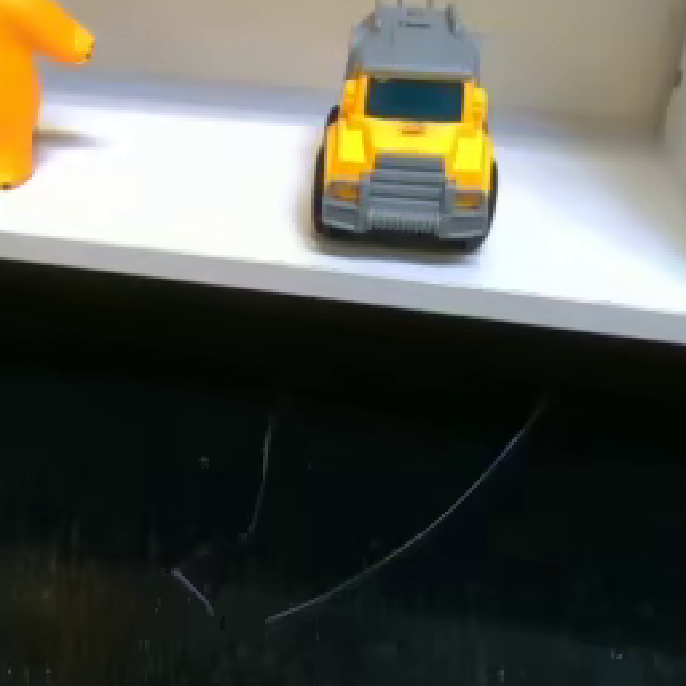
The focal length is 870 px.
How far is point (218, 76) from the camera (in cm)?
47.5
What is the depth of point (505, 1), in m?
0.427
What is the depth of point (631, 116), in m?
0.447
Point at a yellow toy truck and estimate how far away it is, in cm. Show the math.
Pixel: (408, 124)
Opposite edges: (330, 115), (488, 131)
Size in the image = √((488 - 330)² + (131 - 115)²) = 159 px
Real size ≈ 5.3 cm
Distance from the camera = focal length · real size / size in the image = 870 · 5.3 / 159 = 29.0 cm
